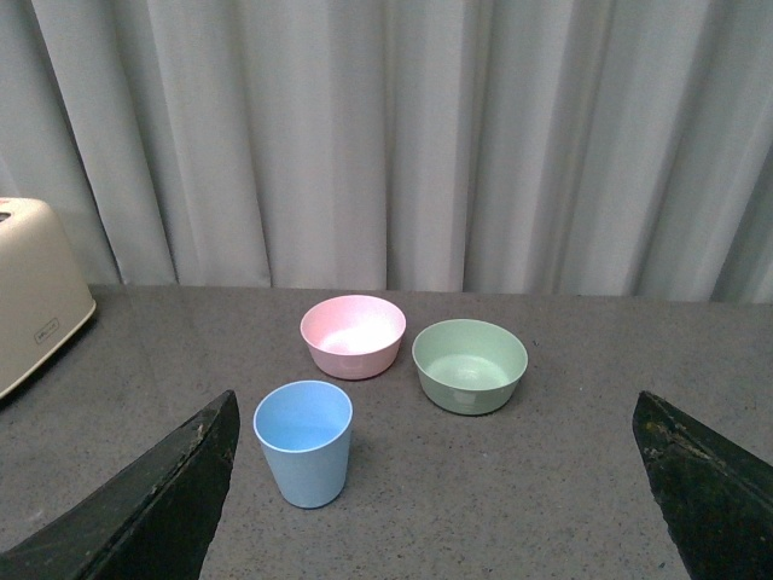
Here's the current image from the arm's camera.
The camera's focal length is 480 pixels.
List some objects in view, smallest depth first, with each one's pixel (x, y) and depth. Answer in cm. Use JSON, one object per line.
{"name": "blue cup", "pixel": [302, 428], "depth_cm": 41.8}
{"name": "cream toaster", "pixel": [45, 297], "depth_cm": 54.3}
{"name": "green bowl", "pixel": [465, 366], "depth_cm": 54.4}
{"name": "pink bowl", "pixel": [348, 336], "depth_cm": 59.3}

